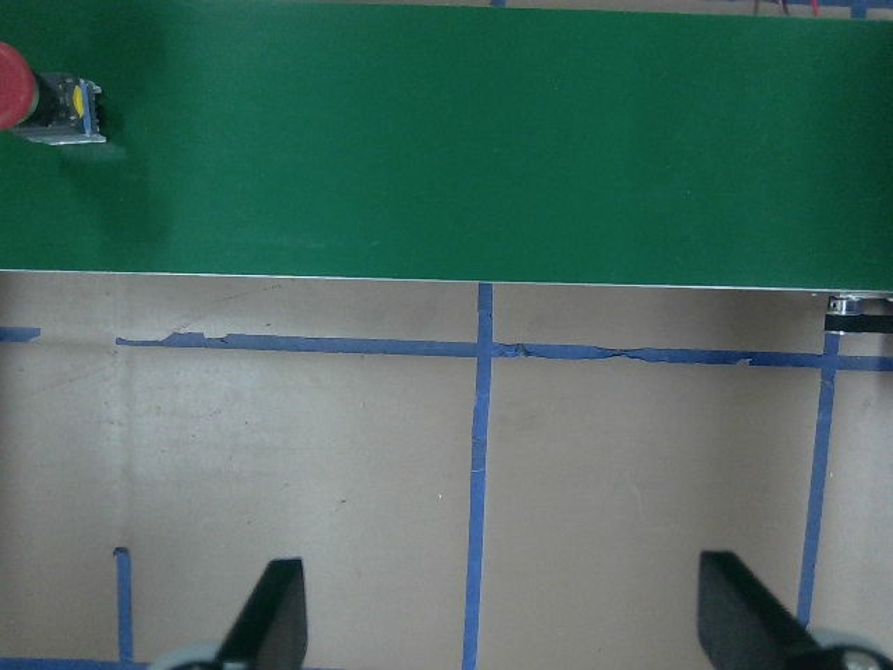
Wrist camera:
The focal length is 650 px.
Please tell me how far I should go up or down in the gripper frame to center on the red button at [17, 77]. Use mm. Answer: up by 161 millimetres
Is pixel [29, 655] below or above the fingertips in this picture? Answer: below
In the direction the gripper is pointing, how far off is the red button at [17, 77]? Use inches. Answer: 6.2 inches
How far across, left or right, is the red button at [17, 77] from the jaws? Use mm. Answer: left by 214 millimetres
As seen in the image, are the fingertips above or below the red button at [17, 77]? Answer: below
